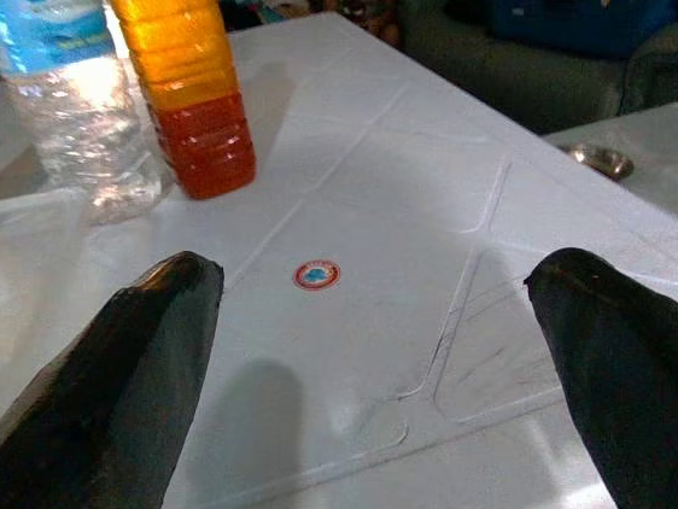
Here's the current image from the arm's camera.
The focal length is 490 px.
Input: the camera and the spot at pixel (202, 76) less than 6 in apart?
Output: No
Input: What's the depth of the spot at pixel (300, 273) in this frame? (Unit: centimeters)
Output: I'd say 23.5 cm.
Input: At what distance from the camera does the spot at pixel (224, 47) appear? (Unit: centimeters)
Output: That's 27.9 cm.
